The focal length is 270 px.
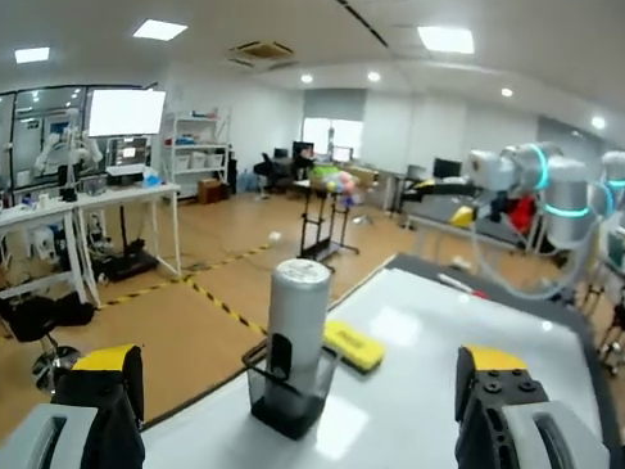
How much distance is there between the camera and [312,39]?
299.2 centimetres

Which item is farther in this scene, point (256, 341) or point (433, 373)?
point (256, 341)

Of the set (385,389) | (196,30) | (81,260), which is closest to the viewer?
(385,389)

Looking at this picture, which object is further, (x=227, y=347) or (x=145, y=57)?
(x=145, y=57)

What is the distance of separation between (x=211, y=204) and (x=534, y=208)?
206.33 inches

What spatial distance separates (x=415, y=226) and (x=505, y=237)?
2944mm

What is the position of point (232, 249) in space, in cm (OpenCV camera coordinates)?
(-79.8, 15.6, 265.1)

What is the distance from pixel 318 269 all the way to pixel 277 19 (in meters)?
3.376

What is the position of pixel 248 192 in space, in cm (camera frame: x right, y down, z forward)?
(-131.4, -87.1, 543.8)

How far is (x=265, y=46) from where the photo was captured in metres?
3.298

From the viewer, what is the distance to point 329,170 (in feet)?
7.768

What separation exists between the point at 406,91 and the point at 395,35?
6.668 feet

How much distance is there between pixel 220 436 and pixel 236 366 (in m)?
1.144

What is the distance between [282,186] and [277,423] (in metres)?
5.372

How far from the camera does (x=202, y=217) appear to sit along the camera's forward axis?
11.622 ft

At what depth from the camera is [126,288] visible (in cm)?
170.3

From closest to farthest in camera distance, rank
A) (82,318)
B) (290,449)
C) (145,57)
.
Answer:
(290,449) → (82,318) → (145,57)

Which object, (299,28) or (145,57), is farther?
(145,57)

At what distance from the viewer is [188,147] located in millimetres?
3970

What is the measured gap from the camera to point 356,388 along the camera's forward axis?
328 millimetres

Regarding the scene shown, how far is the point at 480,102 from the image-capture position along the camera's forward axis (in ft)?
12.072

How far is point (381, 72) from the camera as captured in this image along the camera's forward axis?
3.797m

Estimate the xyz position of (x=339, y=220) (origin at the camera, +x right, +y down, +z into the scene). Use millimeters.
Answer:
(385, -200, 3869)
